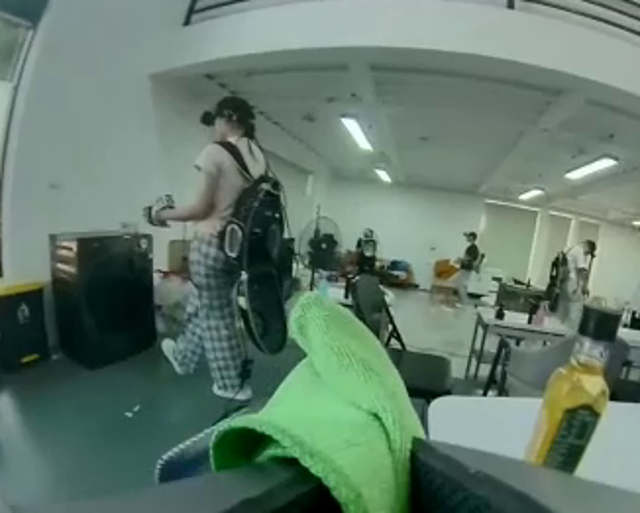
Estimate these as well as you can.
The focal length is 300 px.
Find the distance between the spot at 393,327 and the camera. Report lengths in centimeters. Its depth is about 145 cm.
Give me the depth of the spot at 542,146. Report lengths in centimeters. The depth is 308 cm.
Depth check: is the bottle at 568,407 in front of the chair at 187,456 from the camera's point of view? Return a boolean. true
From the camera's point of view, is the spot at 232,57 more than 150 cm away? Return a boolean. true
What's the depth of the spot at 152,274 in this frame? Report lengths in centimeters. About 216 cm from the camera.
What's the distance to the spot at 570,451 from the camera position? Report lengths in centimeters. Looks like 16 cm.
